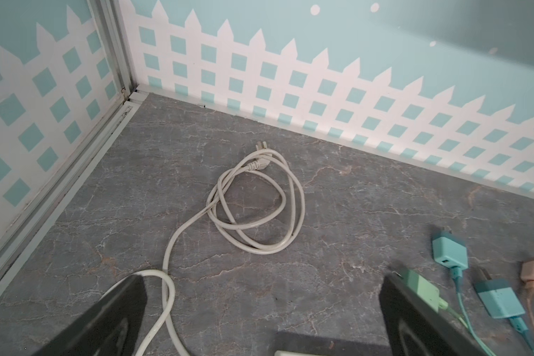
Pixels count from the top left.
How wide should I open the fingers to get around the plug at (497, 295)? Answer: 4.6 cm
